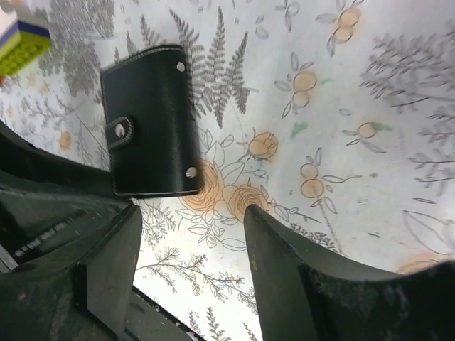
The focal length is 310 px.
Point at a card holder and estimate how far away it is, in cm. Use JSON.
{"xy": [150, 127], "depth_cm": 21.5}
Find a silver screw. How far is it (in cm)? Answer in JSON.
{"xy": [192, 172], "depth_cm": 20.9}
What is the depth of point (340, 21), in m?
0.159
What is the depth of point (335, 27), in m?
0.161
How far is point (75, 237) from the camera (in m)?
0.203
